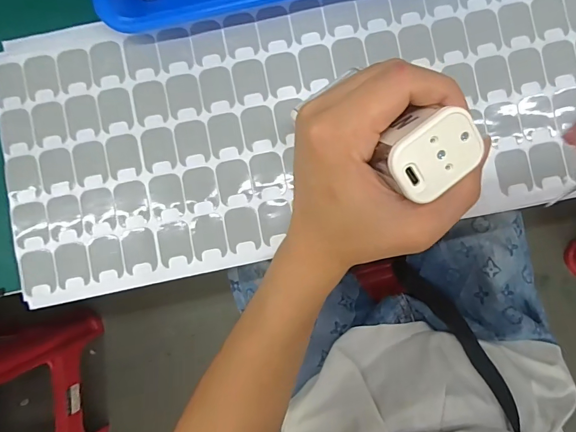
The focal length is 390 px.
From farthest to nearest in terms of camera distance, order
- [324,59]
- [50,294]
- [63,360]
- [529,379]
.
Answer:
[63,360] > [529,379] > [50,294] > [324,59]

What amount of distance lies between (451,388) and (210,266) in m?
0.270

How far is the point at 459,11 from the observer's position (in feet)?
0.925

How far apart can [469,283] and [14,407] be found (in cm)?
123.7

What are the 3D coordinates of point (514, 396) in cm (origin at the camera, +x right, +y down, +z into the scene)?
(23.2, 18.5, 38.0)

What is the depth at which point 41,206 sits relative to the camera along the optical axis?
1.104 feet

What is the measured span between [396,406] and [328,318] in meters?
0.118

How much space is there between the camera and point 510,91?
276 mm

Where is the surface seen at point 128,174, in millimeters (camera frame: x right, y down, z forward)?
(-119, -33, 327)

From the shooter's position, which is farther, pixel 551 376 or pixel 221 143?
pixel 551 376

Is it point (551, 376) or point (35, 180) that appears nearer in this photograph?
point (35, 180)

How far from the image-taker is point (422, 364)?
41.4cm

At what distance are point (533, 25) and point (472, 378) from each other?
341 millimetres

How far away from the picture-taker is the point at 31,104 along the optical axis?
336 mm

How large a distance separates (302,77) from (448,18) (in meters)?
0.123

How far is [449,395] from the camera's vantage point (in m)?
0.379

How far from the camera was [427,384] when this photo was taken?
395mm

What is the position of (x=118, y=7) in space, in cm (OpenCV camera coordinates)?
(-12.4, -15.7, 31.3)

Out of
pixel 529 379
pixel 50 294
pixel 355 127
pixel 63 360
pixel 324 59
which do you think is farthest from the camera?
pixel 63 360

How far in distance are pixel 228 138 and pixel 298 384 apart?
29.6cm

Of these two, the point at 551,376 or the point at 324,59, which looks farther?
the point at 551,376

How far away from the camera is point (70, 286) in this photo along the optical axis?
334 mm

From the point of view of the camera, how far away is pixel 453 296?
452 mm
